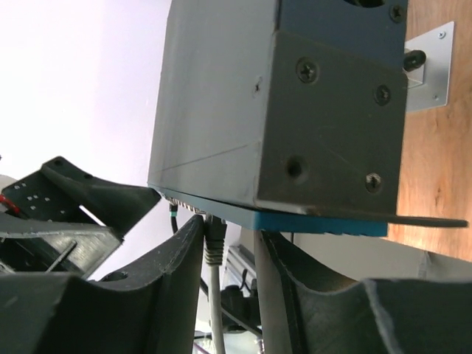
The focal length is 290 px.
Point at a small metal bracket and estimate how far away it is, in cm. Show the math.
Pixel: (428, 81)
Edges: (429, 32), (429, 108)
Span in pixels = 108 - 32 = 76 px
Physical span ≈ 9.8 cm
Distance from the camera = focal length × physical span / span in pixels = 290 × 9.8 / 76 = 37.4 cm
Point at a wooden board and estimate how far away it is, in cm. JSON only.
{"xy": [436, 161], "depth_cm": 33.8}
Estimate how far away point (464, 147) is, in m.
0.311
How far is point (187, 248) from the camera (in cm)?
9.7
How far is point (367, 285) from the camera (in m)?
0.034
